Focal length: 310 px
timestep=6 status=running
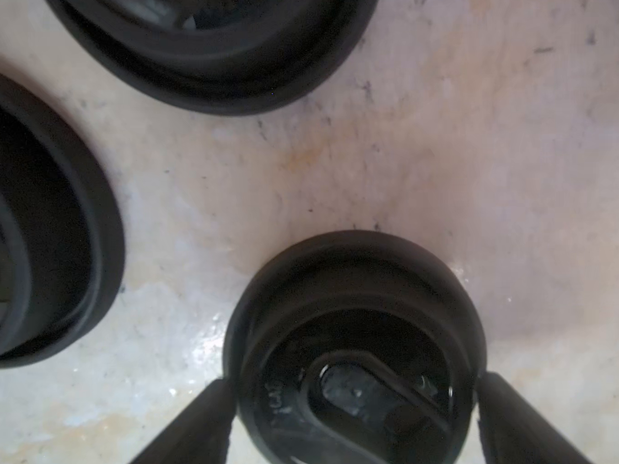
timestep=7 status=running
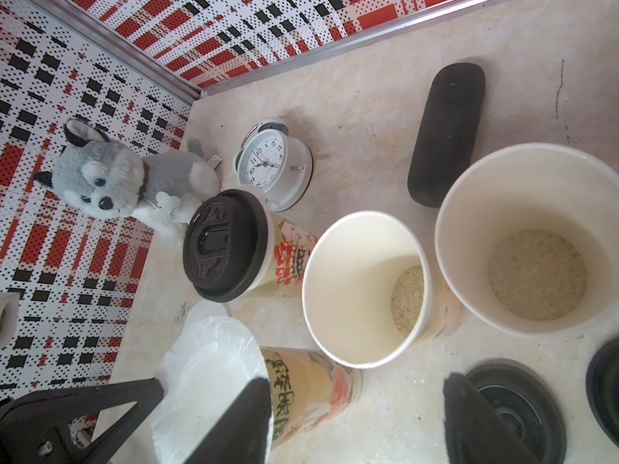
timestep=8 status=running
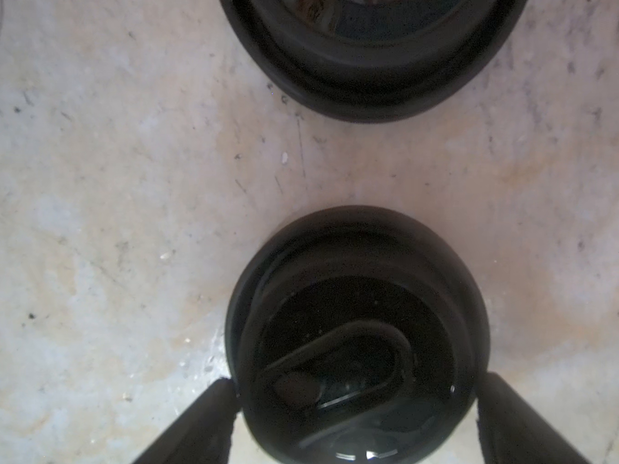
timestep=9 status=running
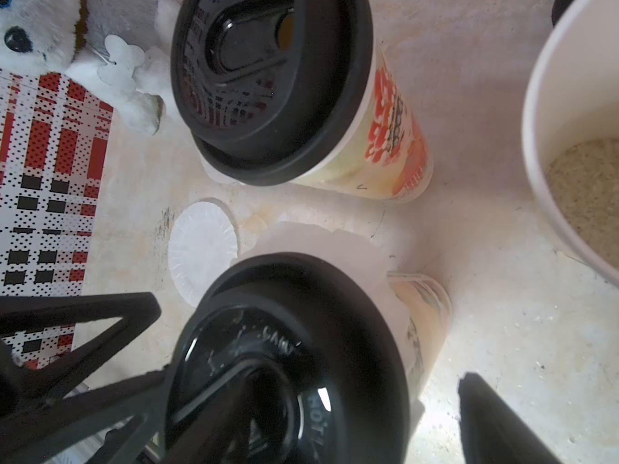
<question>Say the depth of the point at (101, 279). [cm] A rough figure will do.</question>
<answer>53 cm</answer>
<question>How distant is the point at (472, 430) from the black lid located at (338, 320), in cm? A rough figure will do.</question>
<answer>5 cm</answer>
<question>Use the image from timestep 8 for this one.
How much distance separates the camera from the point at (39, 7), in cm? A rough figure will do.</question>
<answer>11 cm</answer>
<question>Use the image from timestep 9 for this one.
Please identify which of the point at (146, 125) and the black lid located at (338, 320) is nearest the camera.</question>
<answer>The black lid located at (338, 320)</answer>
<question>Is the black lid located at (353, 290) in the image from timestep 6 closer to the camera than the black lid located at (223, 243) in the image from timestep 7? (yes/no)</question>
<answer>Yes</answer>
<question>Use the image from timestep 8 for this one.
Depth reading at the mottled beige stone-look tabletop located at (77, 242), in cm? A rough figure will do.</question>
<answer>12 cm</answer>
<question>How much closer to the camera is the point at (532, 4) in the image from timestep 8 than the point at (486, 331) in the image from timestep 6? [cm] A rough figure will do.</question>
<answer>2 cm</answer>
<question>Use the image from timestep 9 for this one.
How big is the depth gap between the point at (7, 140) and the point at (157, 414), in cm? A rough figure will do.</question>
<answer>37 cm</answer>
